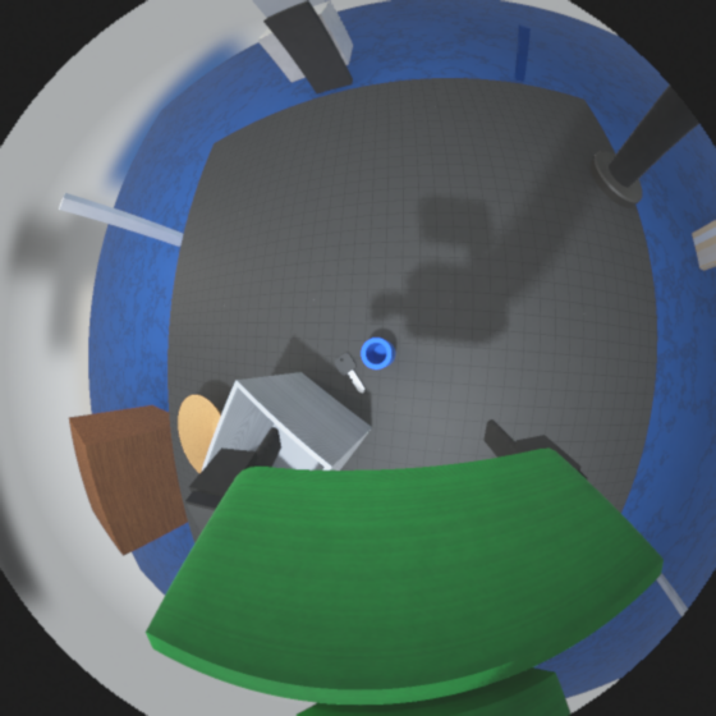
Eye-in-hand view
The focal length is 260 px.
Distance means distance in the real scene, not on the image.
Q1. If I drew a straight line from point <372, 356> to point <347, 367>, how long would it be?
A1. Around 3.4 centimetres

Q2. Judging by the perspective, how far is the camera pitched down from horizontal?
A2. Around 72°

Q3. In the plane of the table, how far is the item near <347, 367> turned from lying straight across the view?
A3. Around 56°

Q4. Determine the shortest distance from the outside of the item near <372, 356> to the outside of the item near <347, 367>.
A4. Around 1.9 centimetres

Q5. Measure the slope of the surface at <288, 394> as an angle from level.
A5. Around 90°

